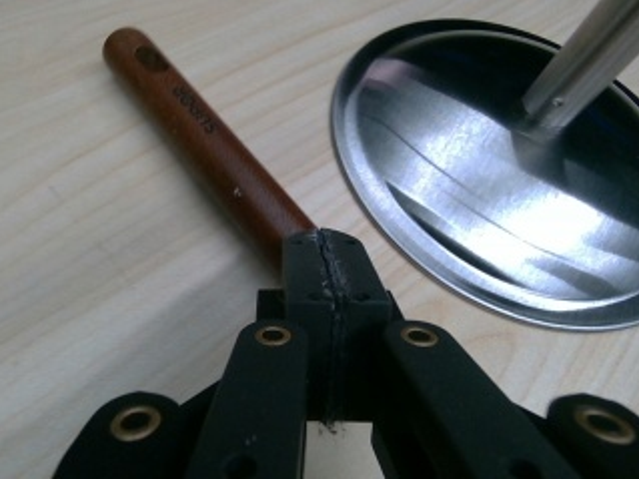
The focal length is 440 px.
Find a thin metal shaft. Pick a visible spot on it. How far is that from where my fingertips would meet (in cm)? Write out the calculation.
Where the fingertips would meet: pixel (317, 267), depth ≈ 11.4 cm
Thin metal shaft: pixel (625, 21), depth ≈ 12.1 cm
Ahead = object depth − fingertip depth = 12.1 − 11.4 = 0.7 cm
Right of the fingertips ≈ 8.8 cm
Down from the fingertips ≈ -6.9 cm
Total distance = √(ahead² + right² + down²) = √(0.7² + 8.8² + (-6.9)²) = 11.2 cm
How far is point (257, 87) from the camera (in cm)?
16.5
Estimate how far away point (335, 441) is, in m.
0.10
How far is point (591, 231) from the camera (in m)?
0.15
